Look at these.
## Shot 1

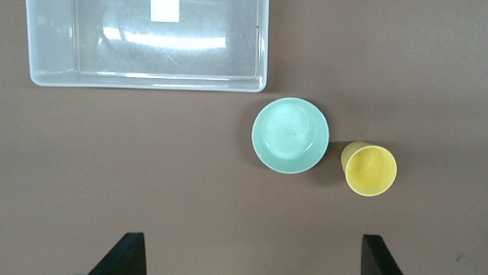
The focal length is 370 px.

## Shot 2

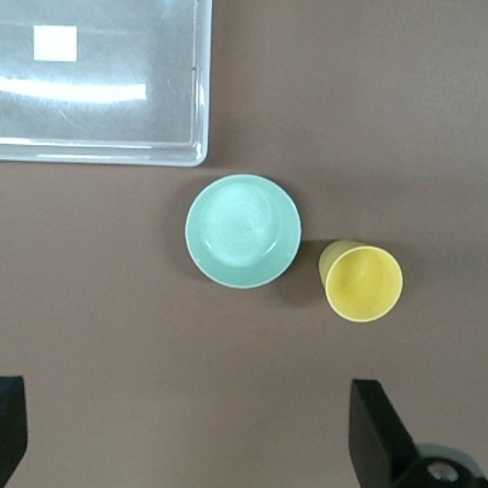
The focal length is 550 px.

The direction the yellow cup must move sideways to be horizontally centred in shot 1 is left.
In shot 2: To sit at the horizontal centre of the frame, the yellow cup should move left.
